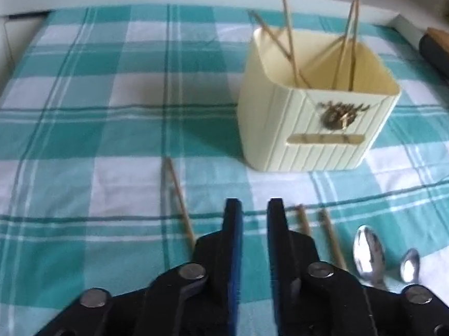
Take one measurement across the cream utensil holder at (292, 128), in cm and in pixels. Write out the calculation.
Physical size: about 17.7 cm
Edge pixels: (316, 170), (321, 32)
Apparent size = sqrt((321 - 316)^2 + (170 - 32)^2) = 138 px
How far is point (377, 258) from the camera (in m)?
0.294
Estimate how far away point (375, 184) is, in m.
0.392
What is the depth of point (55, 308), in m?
0.212
